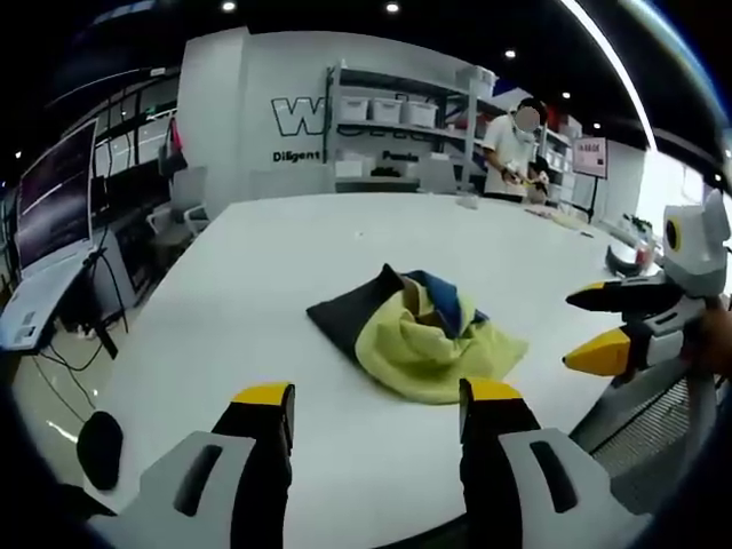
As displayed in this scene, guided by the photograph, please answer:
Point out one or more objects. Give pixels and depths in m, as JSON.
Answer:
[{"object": "big white table", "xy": [286, 263], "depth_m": 0.459}, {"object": "garment", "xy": [429, 333], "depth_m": 0.223}, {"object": "flat dark template", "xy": [350, 310], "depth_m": 0.323}]

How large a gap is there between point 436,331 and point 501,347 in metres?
0.125

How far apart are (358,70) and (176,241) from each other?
83.75 inches

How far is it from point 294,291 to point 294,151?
251.4cm

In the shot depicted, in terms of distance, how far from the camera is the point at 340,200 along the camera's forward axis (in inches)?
38.61

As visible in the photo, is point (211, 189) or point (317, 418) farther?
point (211, 189)

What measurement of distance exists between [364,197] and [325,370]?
0.946m

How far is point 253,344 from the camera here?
26.9 centimetres

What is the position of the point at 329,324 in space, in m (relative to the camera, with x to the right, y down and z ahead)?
(-0.052, 0.062, 0.297)

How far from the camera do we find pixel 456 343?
0.863 ft

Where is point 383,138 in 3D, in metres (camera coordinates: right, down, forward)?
(0.149, -1.633, 2.608)

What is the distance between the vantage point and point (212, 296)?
1.134ft

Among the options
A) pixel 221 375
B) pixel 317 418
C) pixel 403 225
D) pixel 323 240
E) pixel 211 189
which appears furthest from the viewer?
pixel 211 189

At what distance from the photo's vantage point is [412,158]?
111.76 inches

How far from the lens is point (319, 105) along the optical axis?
86.21 inches

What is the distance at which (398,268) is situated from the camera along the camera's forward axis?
1.515 feet

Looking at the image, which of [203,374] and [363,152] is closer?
[203,374]

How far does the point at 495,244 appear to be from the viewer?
630 mm
